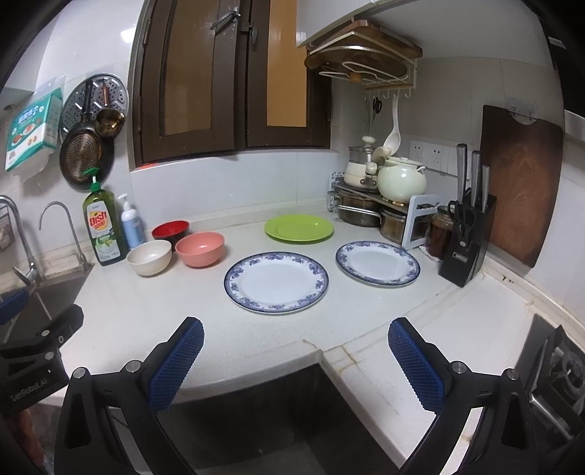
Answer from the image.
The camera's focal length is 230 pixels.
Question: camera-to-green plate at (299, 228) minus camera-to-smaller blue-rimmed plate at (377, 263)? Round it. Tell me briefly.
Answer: by 17 centimeters

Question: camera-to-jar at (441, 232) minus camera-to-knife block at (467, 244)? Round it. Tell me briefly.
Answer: by 11 centimeters

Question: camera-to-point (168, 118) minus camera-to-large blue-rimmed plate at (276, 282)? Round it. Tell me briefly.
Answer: by 8 centimeters

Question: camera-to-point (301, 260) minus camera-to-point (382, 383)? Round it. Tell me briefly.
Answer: by 25 centimeters

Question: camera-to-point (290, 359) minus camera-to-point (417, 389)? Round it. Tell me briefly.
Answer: by 20 centimeters

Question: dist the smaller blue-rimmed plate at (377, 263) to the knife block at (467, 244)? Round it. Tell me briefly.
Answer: Roughly 21 centimeters in a straight line.

